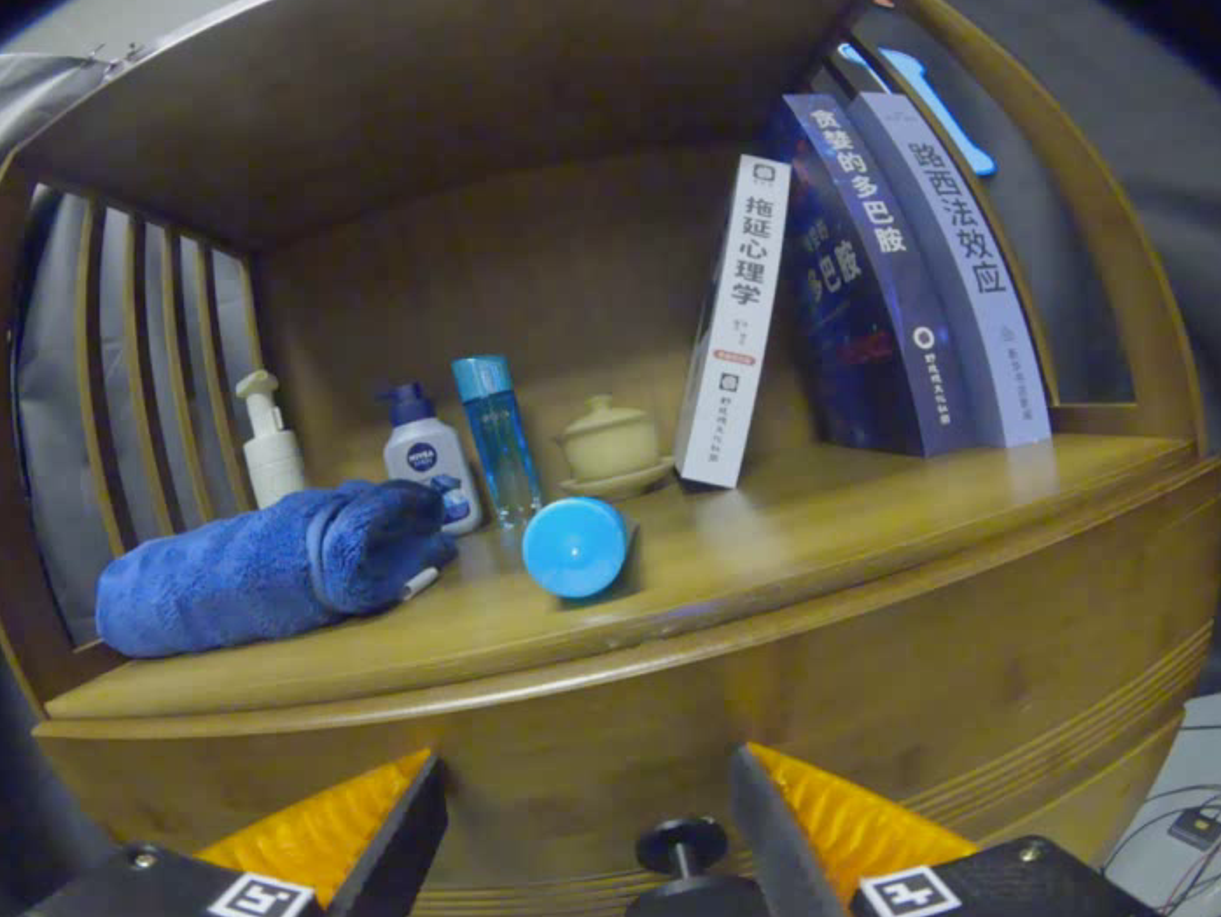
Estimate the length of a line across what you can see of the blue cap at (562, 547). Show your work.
Physical size ~ 3.1 cm
Edge pixels: (522, 547), (627, 547)
Size in the image = 627 - 522 = 105 px
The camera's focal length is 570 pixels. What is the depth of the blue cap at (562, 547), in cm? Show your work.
Depth = focal length * physical size / size in the image = 570 * 3.1 / 105 = 16.8 cm
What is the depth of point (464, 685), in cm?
14.4
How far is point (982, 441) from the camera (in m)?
0.254
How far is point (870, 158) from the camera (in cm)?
22.4
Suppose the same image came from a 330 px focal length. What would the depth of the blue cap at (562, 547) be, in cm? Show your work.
Depth = focal length * physical size / size in the image = 330 * 3.1 / 105 = 9.7 cm
